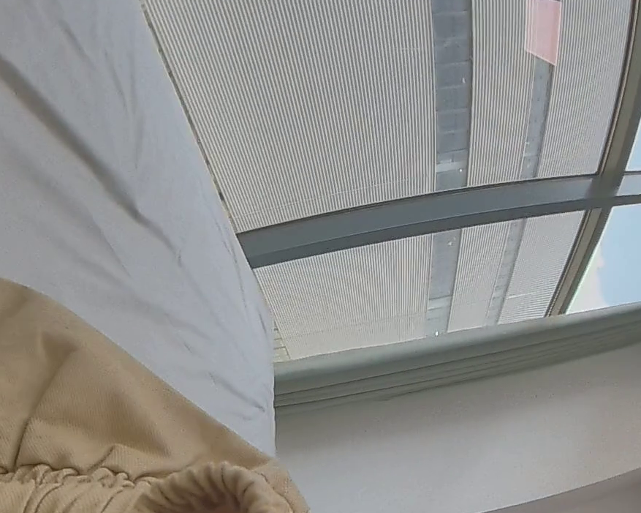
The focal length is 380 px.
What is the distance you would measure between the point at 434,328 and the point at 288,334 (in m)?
0.783

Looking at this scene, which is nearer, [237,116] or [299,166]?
[237,116]

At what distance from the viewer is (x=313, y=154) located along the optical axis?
4.556 feet

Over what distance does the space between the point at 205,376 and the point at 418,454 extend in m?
1.567

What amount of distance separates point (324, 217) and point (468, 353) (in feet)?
3.526

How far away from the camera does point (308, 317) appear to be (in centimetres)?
177.7

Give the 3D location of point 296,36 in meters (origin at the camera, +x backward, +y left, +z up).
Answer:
(-1.110, 0.063, 0.674)

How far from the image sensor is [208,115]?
48.21 inches

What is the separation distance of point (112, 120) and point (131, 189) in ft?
0.419

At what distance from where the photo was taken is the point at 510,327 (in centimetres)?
190.5

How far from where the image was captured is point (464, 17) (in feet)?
3.675

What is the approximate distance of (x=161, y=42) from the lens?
40.83 inches

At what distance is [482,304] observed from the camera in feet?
6.285

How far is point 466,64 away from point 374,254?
791mm

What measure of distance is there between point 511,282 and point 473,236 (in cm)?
45.1

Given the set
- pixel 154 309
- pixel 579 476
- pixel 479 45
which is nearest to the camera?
pixel 154 309

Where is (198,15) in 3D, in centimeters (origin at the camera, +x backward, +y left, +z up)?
(-101.6, 33.5, 71.9)

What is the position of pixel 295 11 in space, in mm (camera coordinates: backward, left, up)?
(-1059, 61, 729)

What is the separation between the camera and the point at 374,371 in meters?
1.911

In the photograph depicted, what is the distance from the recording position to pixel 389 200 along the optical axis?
1.567 meters

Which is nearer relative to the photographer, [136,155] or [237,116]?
[136,155]

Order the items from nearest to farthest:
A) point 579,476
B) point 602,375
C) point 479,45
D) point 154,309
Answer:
1. point 154,309
2. point 479,45
3. point 579,476
4. point 602,375

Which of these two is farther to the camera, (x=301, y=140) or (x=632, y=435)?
(x=632, y=435)
